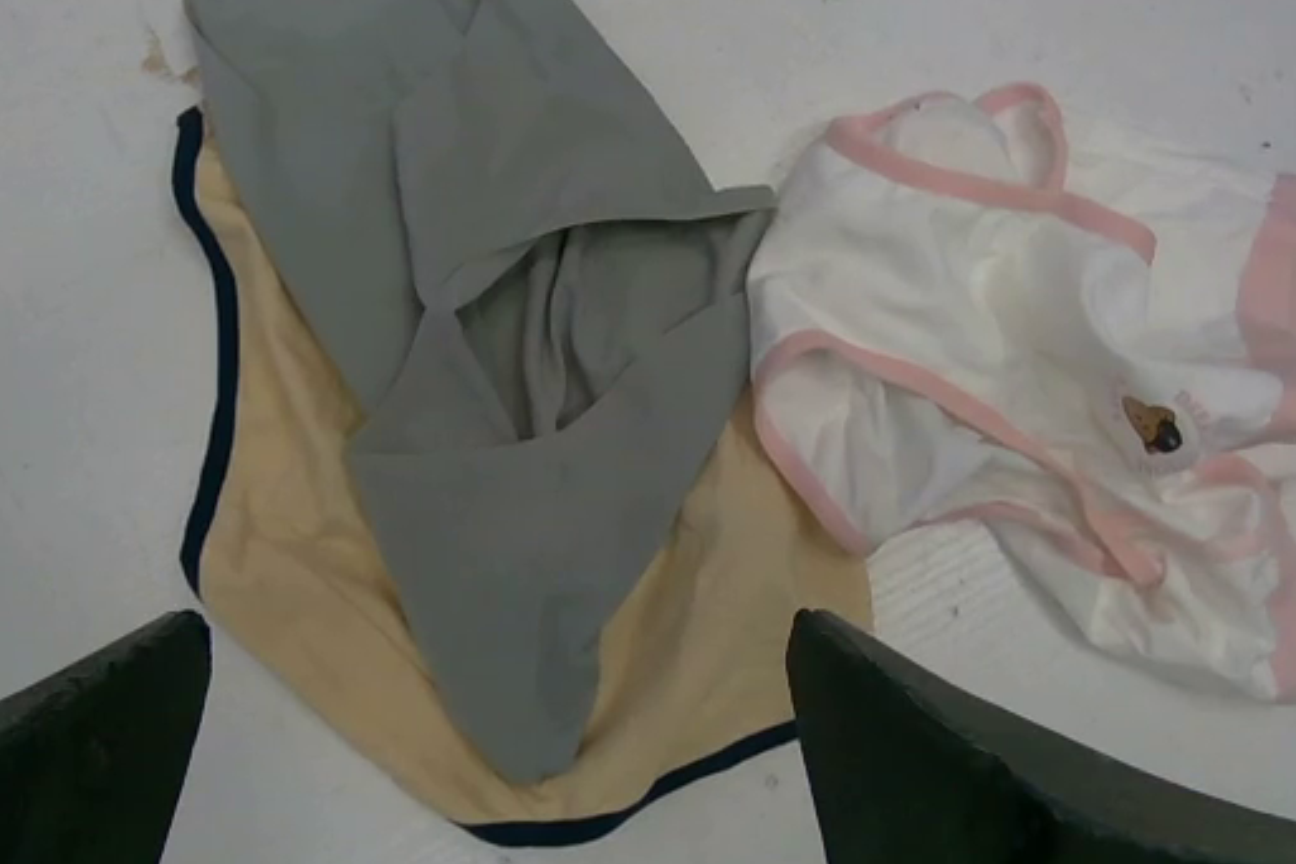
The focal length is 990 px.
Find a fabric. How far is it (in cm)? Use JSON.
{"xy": [1034, 324], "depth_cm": 32.4}
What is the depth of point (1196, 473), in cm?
33.7
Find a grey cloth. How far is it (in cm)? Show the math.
Location: (514, 258)
Edges: (341, 372), (773, 199)
Size in the image = √((773 − 341)² + (372 − 199)²) = 465 px
Real size ≈ 16.0 cm
Distance from the camera = focal length × real size ÷ size in the image = 990 × 16.0 ÷ 465 = 34.1 cm
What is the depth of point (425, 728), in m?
0.317
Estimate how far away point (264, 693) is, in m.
0.321
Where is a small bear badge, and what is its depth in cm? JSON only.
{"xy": [1153, 423], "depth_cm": 31.2}
